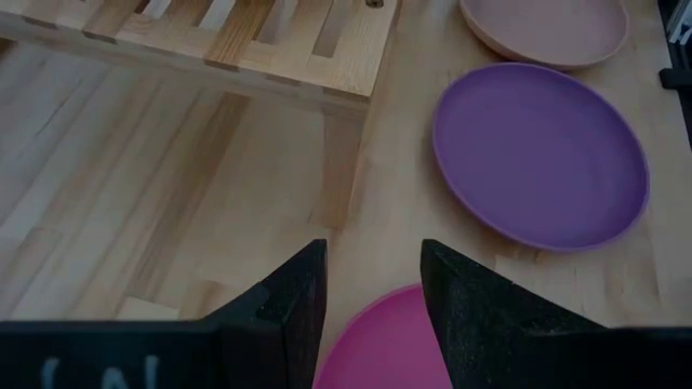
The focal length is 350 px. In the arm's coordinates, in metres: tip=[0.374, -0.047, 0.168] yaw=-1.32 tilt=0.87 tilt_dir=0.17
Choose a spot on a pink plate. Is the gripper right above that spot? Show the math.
Pink plate: at (385, 356)
Going straight down, the gripper lands at: (344, 336)
Gap right in the image ≈ 0.031 m
Gap up in the image ≈ -0.012 m
Image right, in the arm's axes = (cos(yaw), sin(yaw)) = (cos(-1.32), sin(-1.32)) = (0.248, -0.969)
Image up, in the arm's axes = (-sin(yaw), cos(yaw)) = (0.969, 0.248)
Move = gap right × image right + gap up × image up = 0.031 × (0.248, -0.969) + (-0.012) × (0.969, 0.248) = (-0.004, -0.033) m
Goal = tip + move = (0.374, -0.047) + (-0.004, -0.033) = (0.370, -0.080) m
Length of the move = √((-0.004)² + (-0.033)²) = 0.033 m
Lined up (within 0.02 m)? 0.033 ≥ 0.02, so no
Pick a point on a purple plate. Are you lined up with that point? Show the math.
Purple plate: at (542, 161)
Going straight down, the gripper lands at: (344, 336)
Gap right in the image ≈ 0.190 m
Gap up in the image ≈ 0.159 m
Image right, in the arm's axes = (cos(yaw), sin(yaw)) = (cos(-1.32), sin(-1.32)) = (0.248, -0.969)
Image up, in the arm's axes = (-sin(yaw), cos(yaw)) = (0.969, 0.248)
Move = gap right × image right + gap up × image up = 0.190 × (0.248, -0.969) + 0.159 × (0.969, 0.248) = (0.201, -0.145) m
Goal = tip + move = (0.374, -0.047) + (0.201, -0.145) = (0.575, -0.192) m
Length of the move = √(0.201² + (-0.145)²) = 0.248 m
Lined up (within 0.02 m)? 0.248 ≥ 0.02, so no
